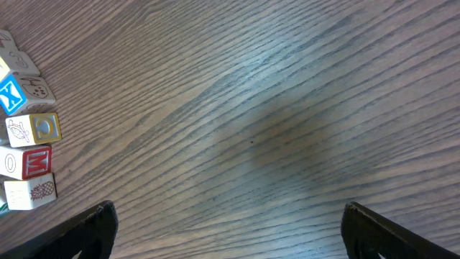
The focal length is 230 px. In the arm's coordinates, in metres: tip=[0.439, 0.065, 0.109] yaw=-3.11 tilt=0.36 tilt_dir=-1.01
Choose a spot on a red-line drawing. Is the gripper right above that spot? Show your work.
Red-line drawing: pixel (44, 190)
Where the gripper would land: (253, 153)
Offset right in the picture ≈ -0.221 m
Offset up in the picture ≈ -0.050 m
Picture right, in the arm's axes = (cos(yaw), sin(yaw)) = (cos(-3.11), sin(-3.11)) = (-1.000, -0.032)
Picture up, in the arm's axes = (-sin(yaw), cos(yaw)) = (0.032, -1.000)
Move = offset right * picture right + offset up * picture up = -0.221 * (-1.000, -0.032) + (-0.050) * (0.032, -1.000) = (0.219, 0.057) m
Goal = tip + move = (0.439, 0.065) + (0.219, 0.057) = (0.658, 0.122) m
Distance to move = sqrt(0.219^2 + 0.057^2) = 0.226 m
Lined up (within 0.02 m)? 0.226 >= 0.02, so no
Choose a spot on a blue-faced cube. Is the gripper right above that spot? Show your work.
Blue-faced cube: pixel (26, 94)
Where the gripper would land: (253, 153)
Offset right in the picture ≈ -0.215 m
Offset up in the picture ≈ 0.051 m
Picture right, in the arm's axes = (cos(yaw), sin(yaw)) = (cos(-3.11), sin(-3.11)) = (-1.000, -0.032)
Picture up, in the arm's axes = (-sin(yaw), cos(yaw)) = (0.032, -1.000)
Move = offset right * picture right + offset up * picture up = -0.215 * (-1.000, -0.032) + 0.051 * (0.032, -1.000) = (0.217, -0.044) m
Goal = tip + move = (0.439, 0.065) + (0.217, -0.044) = (0.656, 0.021) m
Distance to move = sqrt(0.217^2 + (-0.044)^2) = 0.221 m
Lined up (within 0.02 m)? 0.221 >= 0.02, so no
